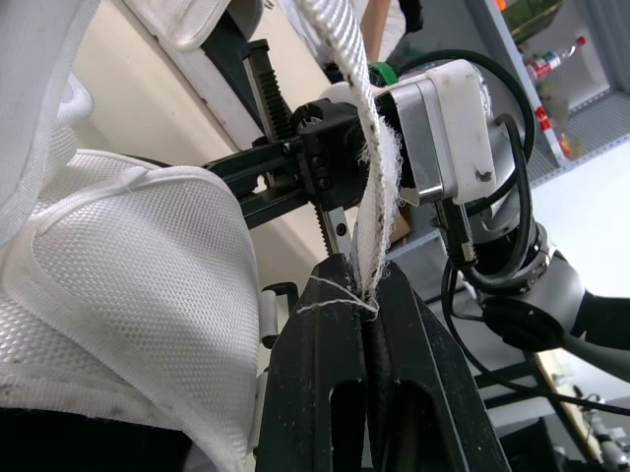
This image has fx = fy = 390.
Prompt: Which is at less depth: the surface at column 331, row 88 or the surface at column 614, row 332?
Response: The surface at column 331, row 88

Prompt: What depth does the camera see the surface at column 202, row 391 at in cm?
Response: 8.7 cm

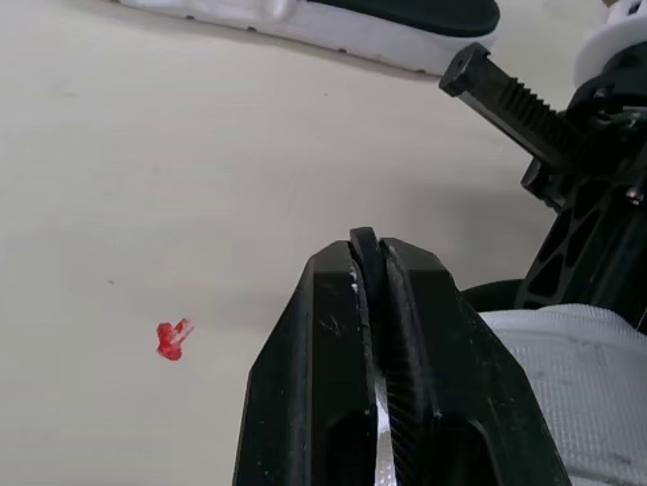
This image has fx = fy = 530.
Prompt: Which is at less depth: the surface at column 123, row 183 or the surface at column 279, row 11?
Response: The surface at column 123, row 183

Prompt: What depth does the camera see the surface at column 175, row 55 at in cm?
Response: 25.6 cm

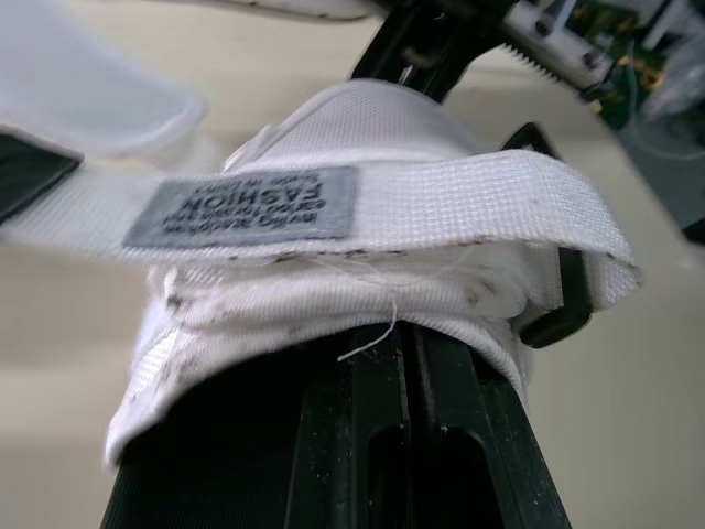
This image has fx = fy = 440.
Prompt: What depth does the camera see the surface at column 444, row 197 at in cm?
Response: 6.6 cm

